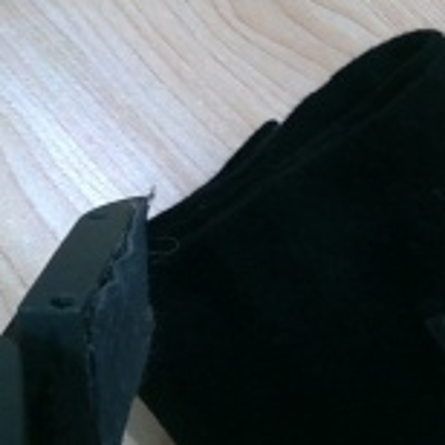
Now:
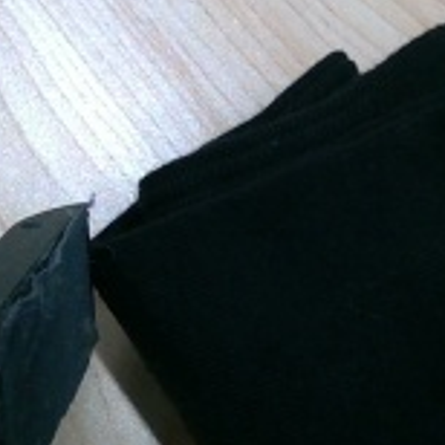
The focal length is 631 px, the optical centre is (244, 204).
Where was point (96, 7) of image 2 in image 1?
[86, 100]
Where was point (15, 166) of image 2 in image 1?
[29, 233]
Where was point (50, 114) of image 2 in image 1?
[54, 189]
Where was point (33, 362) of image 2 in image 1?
on the gripper
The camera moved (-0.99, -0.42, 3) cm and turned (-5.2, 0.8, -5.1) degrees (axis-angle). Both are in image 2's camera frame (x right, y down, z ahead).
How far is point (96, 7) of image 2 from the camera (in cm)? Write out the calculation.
Same point in image 1: (86, 100)
Lens distortion: small
Corrected for the turn = (86, 100) rotated by (5.2, -0.8, 5.1) degrees = (86, 25)
Shift in y = 25 - 7 = 18 px
Pixels from centre = 25 - 204 = -179 px
Depth = (focal length × move down - pixels from centre × move ahead) / shift = (631 × (-0.42) - (-179) × 3) / 18 = (-265.02 - (-537)) / 18 = 271.98 / 18 = 15.1 cm
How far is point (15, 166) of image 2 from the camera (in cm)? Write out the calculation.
Same point in image 1: (29, 233)
Lens distortion: small
Corrected for the turn = (29, 233) rotated by (5.2, -0.8, 5.1) degrees = (20, 156)
Shift in y = 156 - 166 = -10 px
Pixels from centre = 156 - 204 = -48 px
Depth = (focal length × move down - pixels from centre × move ahead) / shift = (631 × (-0.42) - (-48) × 3) / (-10) = (-265.02 - (-144)) / (-10) = -121.02 / (-10) = 12.1 cm
